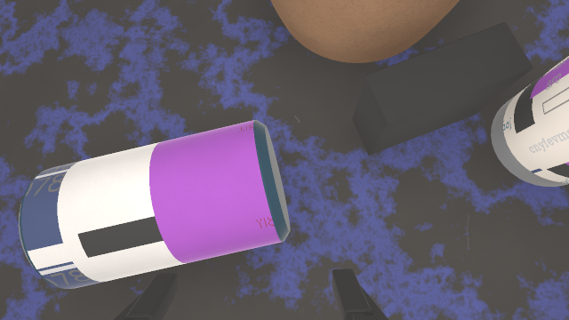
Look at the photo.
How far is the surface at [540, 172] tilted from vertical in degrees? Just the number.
1
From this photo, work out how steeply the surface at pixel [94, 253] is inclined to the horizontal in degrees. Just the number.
38
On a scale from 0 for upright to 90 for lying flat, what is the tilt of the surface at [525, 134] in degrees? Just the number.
0
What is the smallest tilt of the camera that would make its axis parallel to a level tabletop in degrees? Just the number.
76
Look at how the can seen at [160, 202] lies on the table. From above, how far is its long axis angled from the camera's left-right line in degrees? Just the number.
12
